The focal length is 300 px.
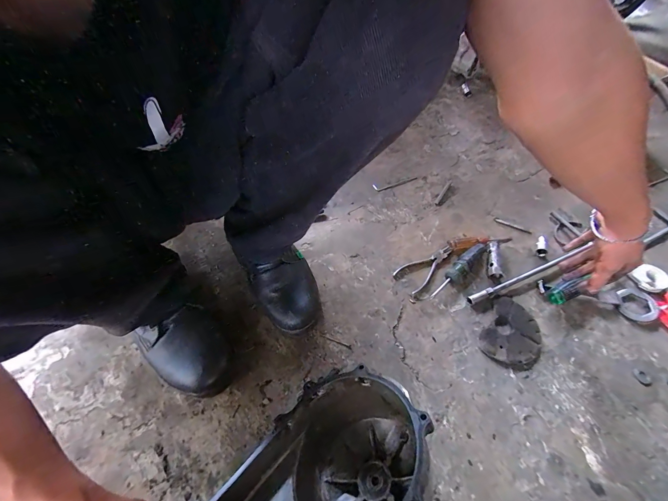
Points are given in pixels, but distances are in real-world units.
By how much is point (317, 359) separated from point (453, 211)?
1.359 feet

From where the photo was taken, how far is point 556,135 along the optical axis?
301 mm

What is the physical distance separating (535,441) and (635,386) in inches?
7.65

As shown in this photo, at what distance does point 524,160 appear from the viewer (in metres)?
0.706

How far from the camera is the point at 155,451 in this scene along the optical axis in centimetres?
39.0

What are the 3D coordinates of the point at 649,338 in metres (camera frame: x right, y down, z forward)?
(0.524, 0.146, 0.491)

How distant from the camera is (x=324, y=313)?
1.652ft

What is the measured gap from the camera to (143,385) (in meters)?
0.431

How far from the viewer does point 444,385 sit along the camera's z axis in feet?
1.467

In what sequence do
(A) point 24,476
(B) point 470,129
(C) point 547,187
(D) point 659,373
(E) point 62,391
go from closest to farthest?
(A) point 24,476
(E) point 62,391
(D) point 659,373
(C) point 547,187
(B) point 470,129

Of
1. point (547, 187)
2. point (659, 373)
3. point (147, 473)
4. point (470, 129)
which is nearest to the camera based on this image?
point (147, 473)

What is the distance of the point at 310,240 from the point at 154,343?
11.85 inches

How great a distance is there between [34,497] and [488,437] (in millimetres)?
493

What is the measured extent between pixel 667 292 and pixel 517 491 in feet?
1.433

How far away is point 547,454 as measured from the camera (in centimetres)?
40.6

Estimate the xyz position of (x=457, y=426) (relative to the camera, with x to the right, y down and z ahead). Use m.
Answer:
(0.174, 0.248, 0.416)

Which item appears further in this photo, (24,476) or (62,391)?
(62,391)

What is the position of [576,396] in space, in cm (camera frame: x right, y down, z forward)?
(36.4, 21.9, 44.3)

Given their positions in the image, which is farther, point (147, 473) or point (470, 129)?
point (470, 129)

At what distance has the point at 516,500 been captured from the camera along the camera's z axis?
375 mm

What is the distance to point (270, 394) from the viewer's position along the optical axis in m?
0.432

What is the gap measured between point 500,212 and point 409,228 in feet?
0.658

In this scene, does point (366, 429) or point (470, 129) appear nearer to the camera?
point (366, 429)
